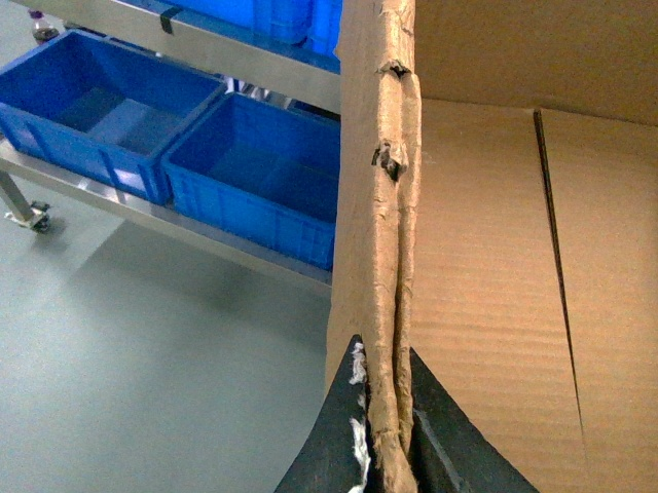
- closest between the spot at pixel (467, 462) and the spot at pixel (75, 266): The spot at pixel (467, 462)
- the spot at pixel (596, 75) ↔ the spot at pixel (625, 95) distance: 3.7 centimeters
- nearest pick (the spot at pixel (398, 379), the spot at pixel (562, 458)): The spot at pixel (398, 379)
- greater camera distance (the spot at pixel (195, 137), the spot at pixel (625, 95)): The spot at pixel (195, 137)
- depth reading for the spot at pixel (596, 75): 29.2 centimeters
